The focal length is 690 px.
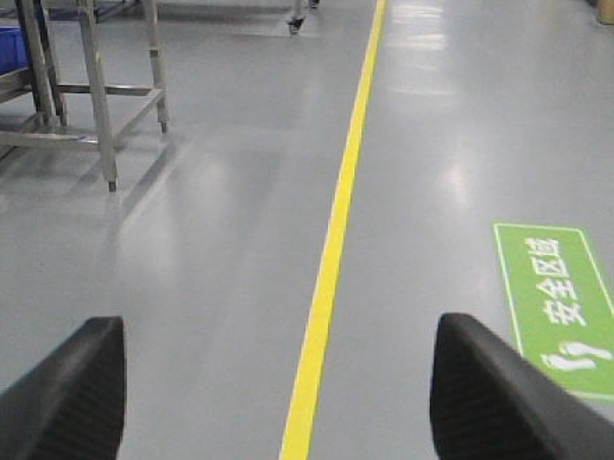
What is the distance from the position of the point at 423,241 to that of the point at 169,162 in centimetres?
107.7

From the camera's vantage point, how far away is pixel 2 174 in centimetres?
258.1

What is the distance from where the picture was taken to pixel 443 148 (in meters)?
2.819

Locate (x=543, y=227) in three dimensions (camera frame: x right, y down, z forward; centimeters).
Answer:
(75.7, -0.8, 226.3)

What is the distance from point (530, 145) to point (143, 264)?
1.664 meters

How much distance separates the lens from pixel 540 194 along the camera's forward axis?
2.465 metres

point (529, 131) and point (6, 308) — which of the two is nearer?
point (6, 308)

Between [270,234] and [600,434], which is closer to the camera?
[600,434]

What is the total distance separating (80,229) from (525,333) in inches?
54.36

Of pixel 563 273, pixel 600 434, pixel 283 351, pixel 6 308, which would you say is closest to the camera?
pixel 600 434

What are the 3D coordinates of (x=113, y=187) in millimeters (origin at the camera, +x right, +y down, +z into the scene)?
(-697, -153, 2468)

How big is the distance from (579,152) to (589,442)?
292.4 cm

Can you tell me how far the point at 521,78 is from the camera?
358.2 cm

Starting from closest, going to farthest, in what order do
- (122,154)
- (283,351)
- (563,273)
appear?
1. (283,351)
2. (563,273)
3. (122,154)

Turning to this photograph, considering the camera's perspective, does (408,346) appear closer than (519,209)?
Yes

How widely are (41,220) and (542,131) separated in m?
2.043

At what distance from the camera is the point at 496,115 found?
123.95 inches

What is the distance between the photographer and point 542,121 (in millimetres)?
3068

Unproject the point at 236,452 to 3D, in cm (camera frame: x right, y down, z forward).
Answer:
(-14.5, 45.7, 144.7)

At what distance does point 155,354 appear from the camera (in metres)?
1.701

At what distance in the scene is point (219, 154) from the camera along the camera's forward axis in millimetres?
2750

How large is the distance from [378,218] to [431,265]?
31.0cm

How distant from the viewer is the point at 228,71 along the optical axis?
3.685 m
